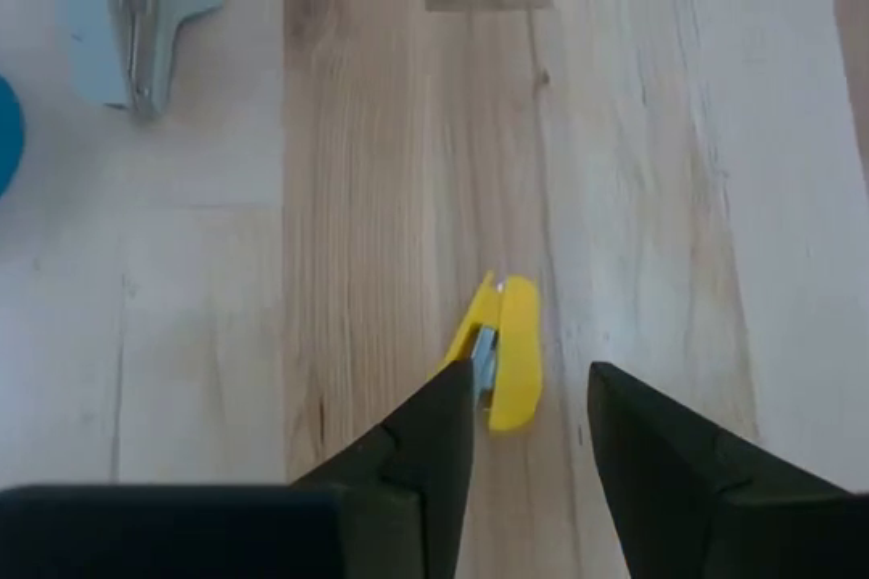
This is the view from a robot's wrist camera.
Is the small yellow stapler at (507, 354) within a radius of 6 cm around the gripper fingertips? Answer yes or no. Yes.
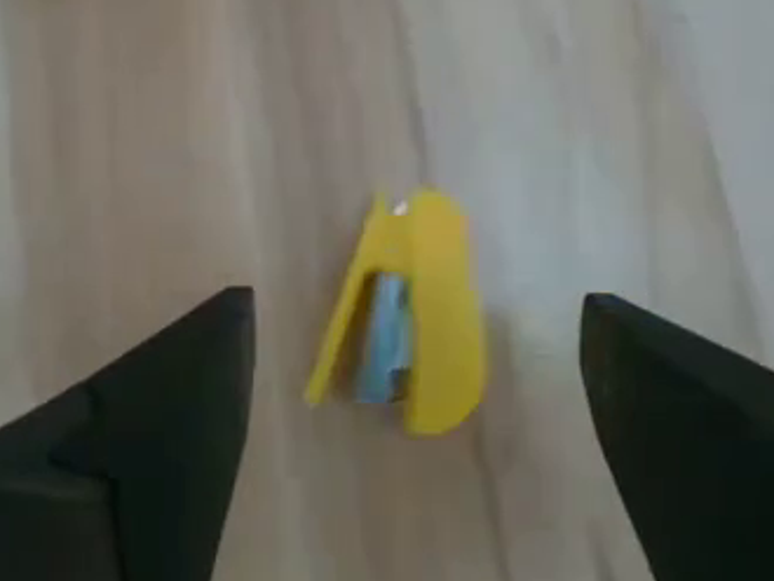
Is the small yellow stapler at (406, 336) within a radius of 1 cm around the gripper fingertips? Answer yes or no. No.
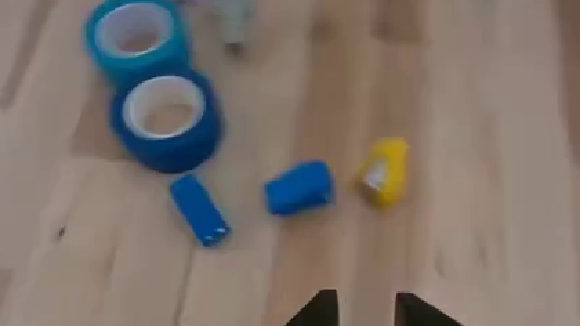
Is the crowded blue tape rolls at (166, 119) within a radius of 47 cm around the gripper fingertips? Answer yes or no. Yes.
